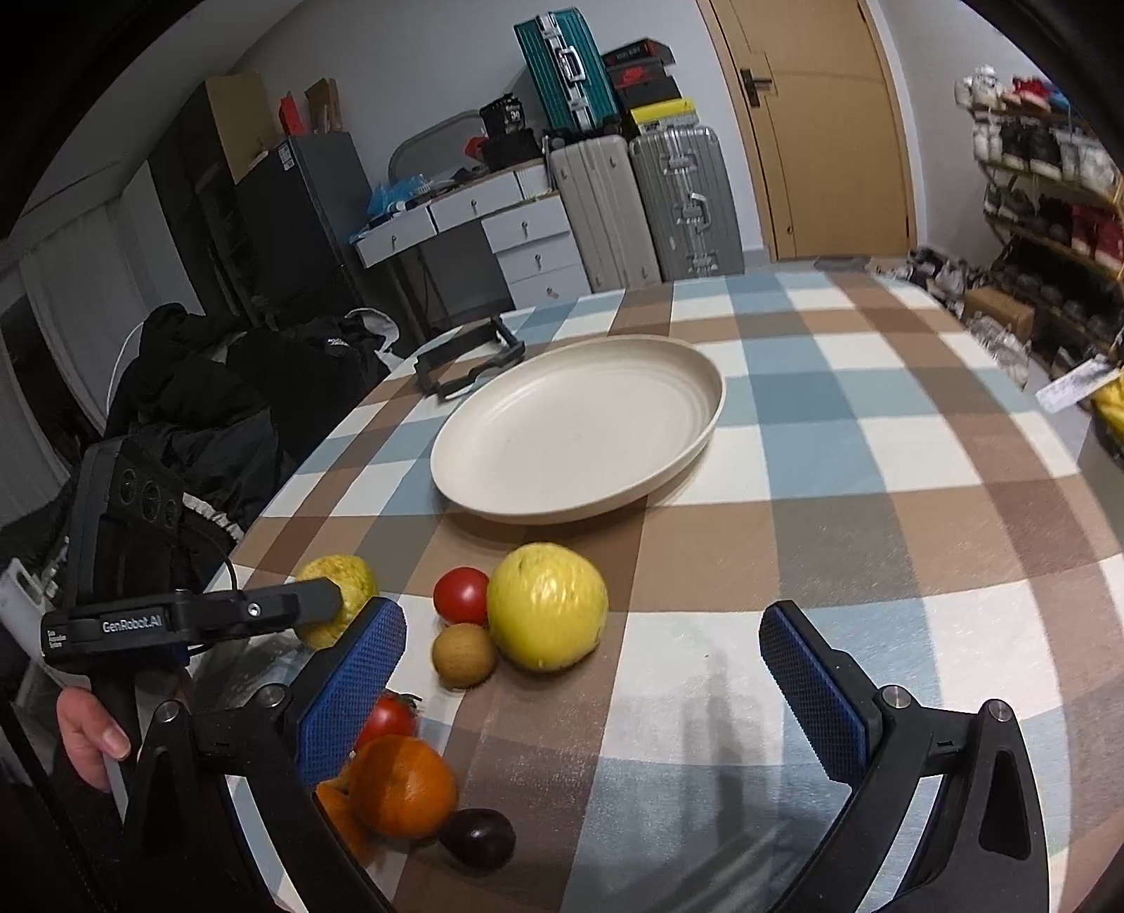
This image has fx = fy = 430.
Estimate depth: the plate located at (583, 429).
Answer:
0.297 metres
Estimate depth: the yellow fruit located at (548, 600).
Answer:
0.155 metres
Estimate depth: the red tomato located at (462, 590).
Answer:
0.185 metres
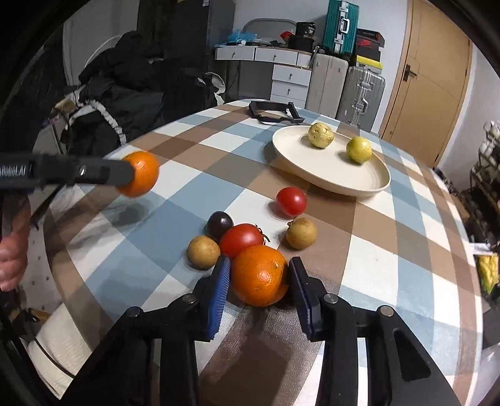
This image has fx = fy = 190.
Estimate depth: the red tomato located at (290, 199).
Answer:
0.186 metres
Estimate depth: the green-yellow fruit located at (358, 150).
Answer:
0.277 metres
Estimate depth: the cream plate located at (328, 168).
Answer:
0.279 metres
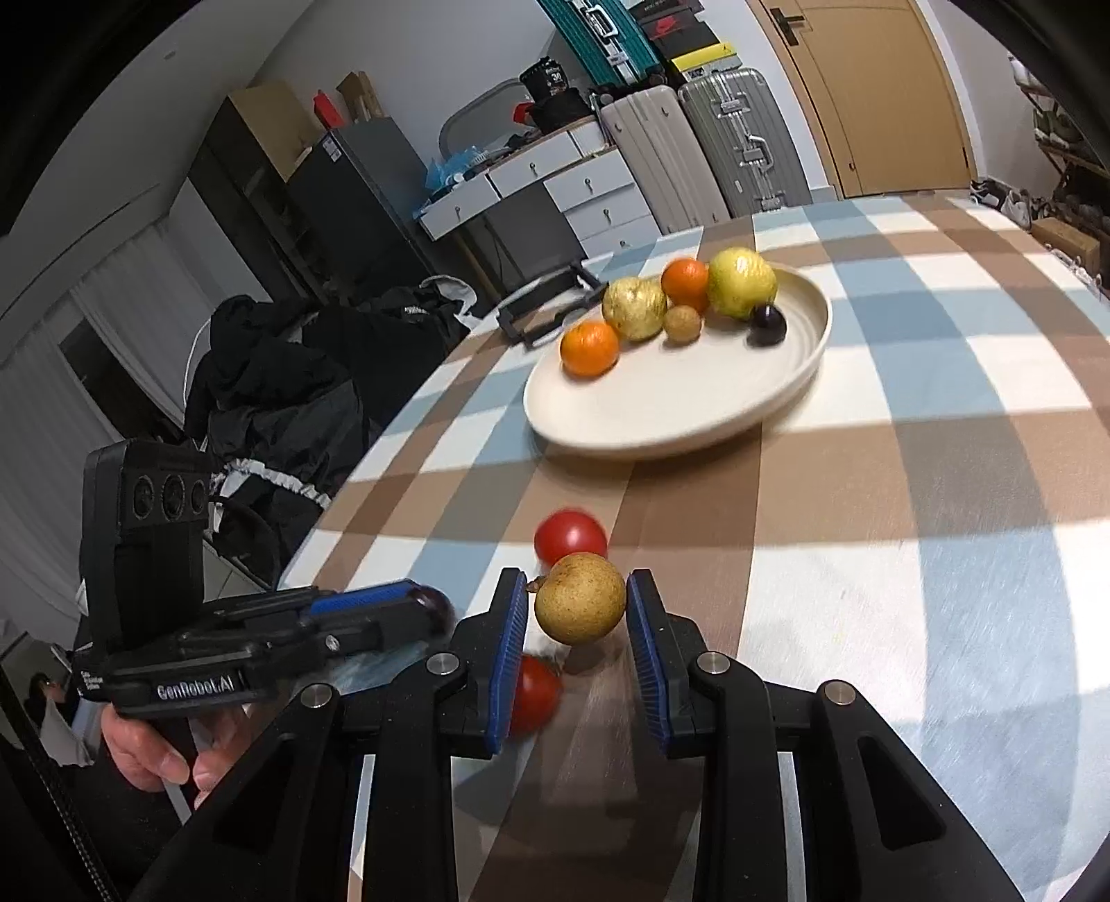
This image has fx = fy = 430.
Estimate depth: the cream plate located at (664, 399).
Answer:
0.242 metres
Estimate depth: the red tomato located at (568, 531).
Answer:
0.172 metres
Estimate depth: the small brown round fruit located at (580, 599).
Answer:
0.114 metres
